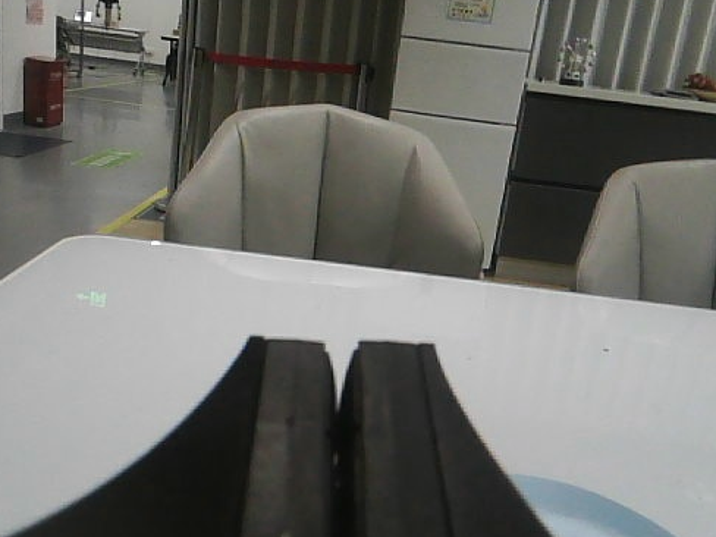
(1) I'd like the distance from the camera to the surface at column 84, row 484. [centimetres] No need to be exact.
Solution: 44 cm
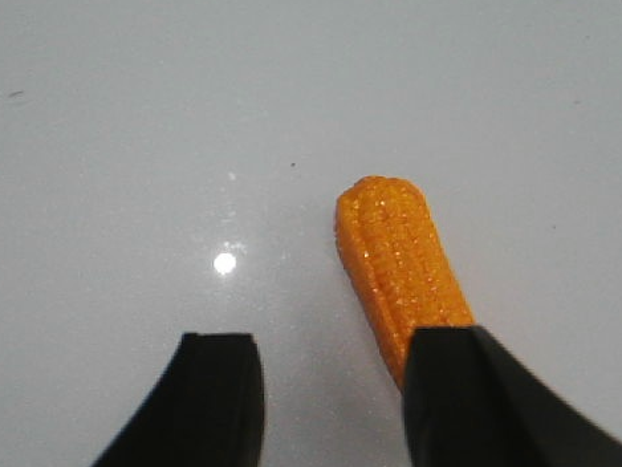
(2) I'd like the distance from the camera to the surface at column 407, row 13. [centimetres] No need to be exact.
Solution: 42 cm
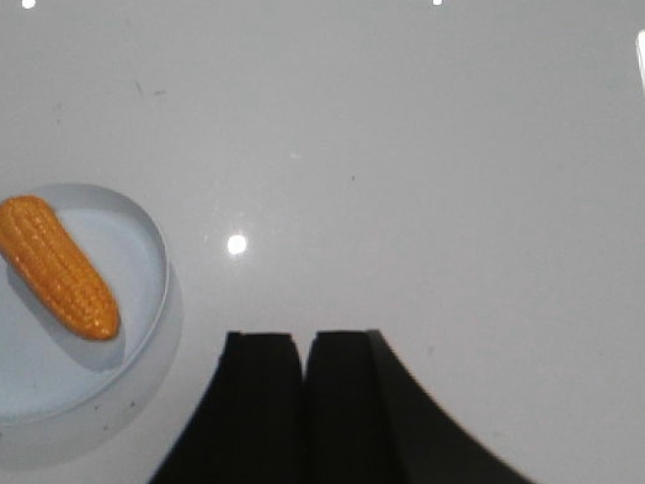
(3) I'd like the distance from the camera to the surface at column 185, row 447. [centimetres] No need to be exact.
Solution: 8 cm
